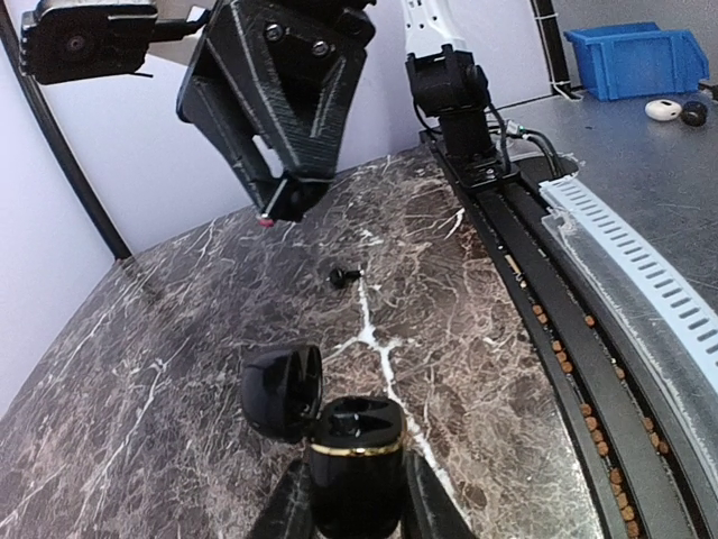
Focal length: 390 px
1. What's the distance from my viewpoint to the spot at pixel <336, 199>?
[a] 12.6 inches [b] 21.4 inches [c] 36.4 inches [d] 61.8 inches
b
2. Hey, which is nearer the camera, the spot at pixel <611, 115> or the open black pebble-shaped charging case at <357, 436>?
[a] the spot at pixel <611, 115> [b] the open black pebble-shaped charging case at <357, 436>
b
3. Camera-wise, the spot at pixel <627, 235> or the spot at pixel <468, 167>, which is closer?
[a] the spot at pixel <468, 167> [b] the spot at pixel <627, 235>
b
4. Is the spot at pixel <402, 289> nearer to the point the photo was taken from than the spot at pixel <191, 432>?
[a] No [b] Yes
a
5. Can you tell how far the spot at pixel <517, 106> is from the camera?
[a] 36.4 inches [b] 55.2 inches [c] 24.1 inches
c
